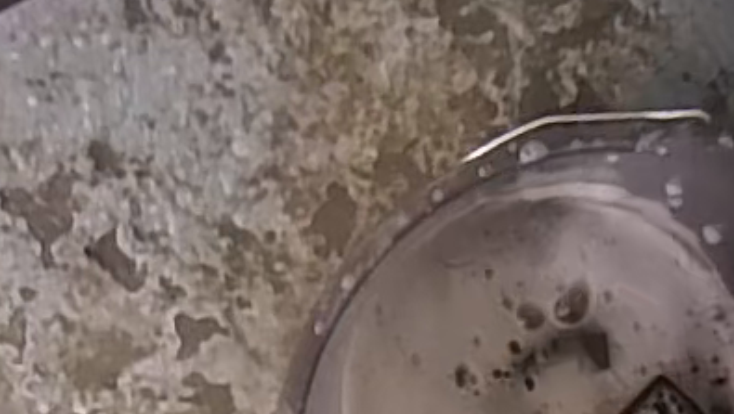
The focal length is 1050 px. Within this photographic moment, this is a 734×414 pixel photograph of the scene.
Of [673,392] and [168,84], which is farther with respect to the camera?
[168,84]

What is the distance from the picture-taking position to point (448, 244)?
68.1 cm

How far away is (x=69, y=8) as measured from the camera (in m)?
0.74

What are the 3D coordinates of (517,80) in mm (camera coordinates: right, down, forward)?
(105, -88, 731)

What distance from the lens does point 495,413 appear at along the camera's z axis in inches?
26.37

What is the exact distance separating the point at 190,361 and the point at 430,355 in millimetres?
171

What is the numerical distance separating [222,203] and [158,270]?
0.06 metres

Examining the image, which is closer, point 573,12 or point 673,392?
point 673,392

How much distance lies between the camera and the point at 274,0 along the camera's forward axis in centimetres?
73.6

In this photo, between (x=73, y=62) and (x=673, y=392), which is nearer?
(x=673, y=392)

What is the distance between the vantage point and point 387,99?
28.87 inches

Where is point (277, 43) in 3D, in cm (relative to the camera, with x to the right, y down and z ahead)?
(-6.1, -11.2, 73.5)

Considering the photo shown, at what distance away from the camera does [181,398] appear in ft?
2.40

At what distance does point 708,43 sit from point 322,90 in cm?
27.2

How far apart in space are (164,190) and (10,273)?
11.8cm

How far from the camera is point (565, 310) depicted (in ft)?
2.22

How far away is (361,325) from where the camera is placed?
0.67 m

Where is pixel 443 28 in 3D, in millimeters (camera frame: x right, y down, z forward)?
(53, -123, 733)

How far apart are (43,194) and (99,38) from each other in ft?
0.37

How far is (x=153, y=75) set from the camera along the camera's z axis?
0.73 metres

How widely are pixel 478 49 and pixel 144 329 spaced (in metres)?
0.30
